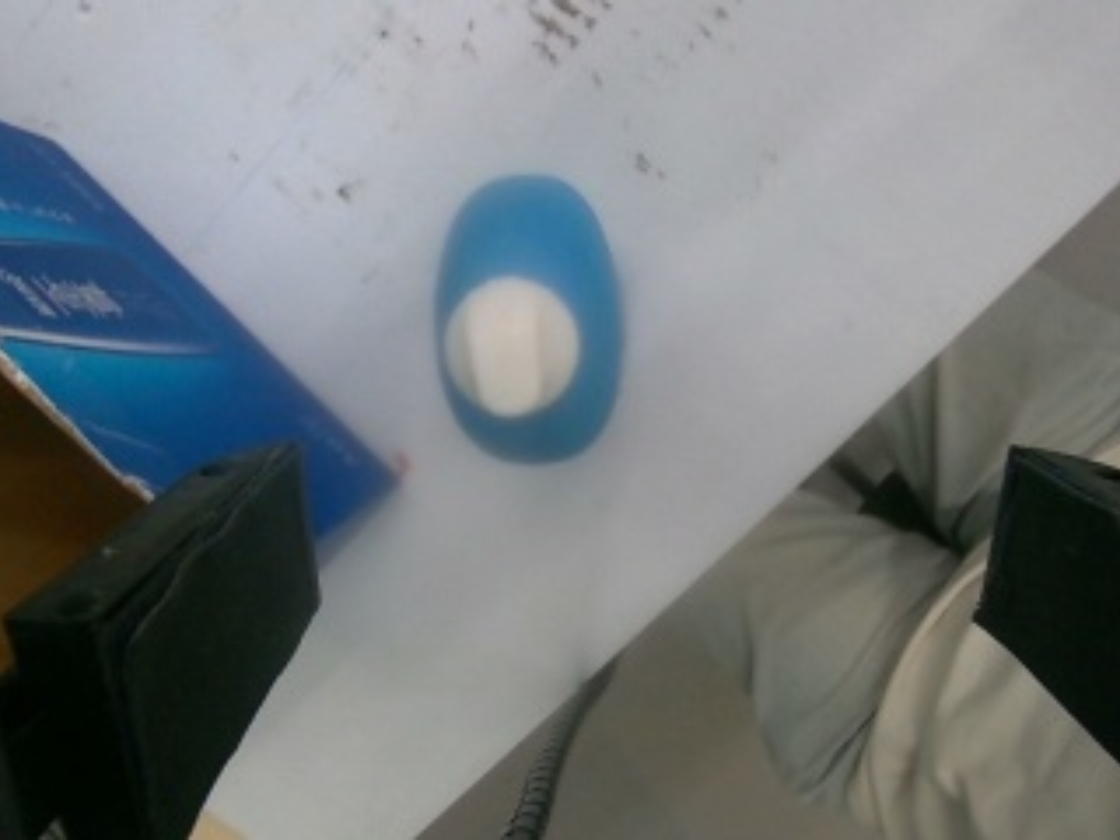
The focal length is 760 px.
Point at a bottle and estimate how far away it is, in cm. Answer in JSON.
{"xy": [530, 316], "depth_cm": 18.0}
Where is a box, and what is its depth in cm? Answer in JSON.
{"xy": [92, 351], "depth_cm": 26.1}
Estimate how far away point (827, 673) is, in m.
0.497
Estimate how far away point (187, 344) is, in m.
0.319
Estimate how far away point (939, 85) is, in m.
0.346
